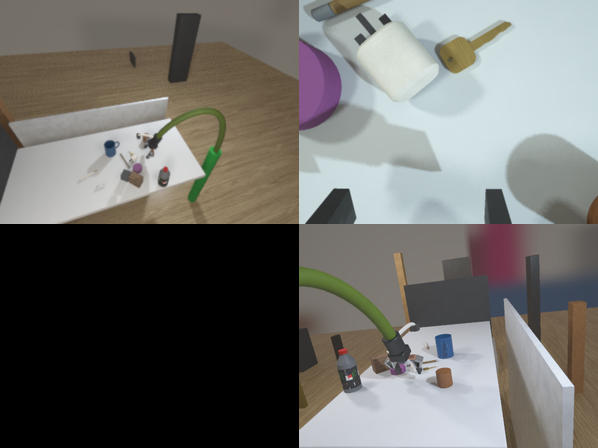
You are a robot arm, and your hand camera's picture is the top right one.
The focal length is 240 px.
**how about the key at pixel x=466, y=49, is it farther than 0.1 m from the camera**
Yes.

**Which one is more distant from the lens: the plug at pixel x=395, y=59 or the point at x=356, y=139? Reply in plain English.**
Of the plug at pixel x=395, y=59 and the point at x=356, y=139, the one sitting further away is the point at x=356, y=139.

**How far does the point at x=303, y=101 sit from the key at pixel x=466, y=49? In metres, please. Roughly is fine. Reply in plain English.**
distance from the key at pixel x=466, y=49 to the point at x=303, y=101 is roughly 0.11 m

**distance from camera to the point at x=438, y=43? In metres, please. Roughly is fine. Reply in plain English.**
The depth of the point at x=438, y=43 is 0.18 m.

**What is the distance between the camera and the point at x=303, y=101? In metres, please. Roughly is fine. Reply in plain English.**
Relative to the camera, the point at x=303, y=101 sits at a depth of 0.16 m.

**What's the distance between the point at x=438, y=43 and the plug at pixel x=395, y=59? In metres, please. Roughly is fine. Reply in plain English.**
The plug at pixel x=395, y=59 lies at a distance from the point at x=438, y=43 of about 0.04 m.

**distance from the point at x=361, y=60 to the point at x=356, y=139? In metres, please. Roughly is fine. Reply in plain English.**
The Euclidean distance from the point at x=361, y=60 to the point at x=356, y=139 measures 0.06 m.

**I need to know which is nearer the camera, the point at x=372, y=1 or the point at x=361, y=60. Reply in plain English.**
Looking at the point at x=372, y=1 and the point at x=361, y=60, what sits nearer the lens is the point at x=361, y=60.

